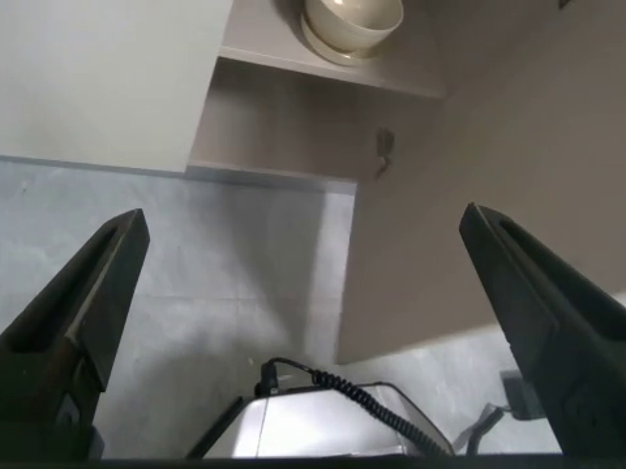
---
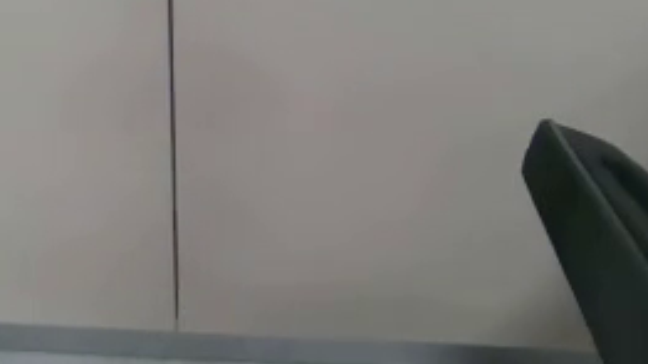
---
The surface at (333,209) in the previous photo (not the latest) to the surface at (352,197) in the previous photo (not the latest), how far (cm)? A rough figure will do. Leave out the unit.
7
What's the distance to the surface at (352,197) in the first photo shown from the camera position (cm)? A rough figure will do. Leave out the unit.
106
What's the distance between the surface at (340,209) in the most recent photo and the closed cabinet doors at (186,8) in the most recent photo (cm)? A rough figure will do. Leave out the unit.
22
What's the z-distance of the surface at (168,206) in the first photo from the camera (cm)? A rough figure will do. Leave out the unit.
86
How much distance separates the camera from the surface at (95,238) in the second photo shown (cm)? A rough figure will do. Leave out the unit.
69
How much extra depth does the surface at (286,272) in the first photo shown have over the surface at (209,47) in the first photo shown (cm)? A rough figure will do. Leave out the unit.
40
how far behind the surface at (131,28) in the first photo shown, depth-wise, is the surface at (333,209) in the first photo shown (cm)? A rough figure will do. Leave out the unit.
55
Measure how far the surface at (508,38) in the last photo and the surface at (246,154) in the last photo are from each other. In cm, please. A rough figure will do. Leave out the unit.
21
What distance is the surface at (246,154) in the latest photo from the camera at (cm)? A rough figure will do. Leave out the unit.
64
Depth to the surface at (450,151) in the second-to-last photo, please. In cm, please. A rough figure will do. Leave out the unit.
70
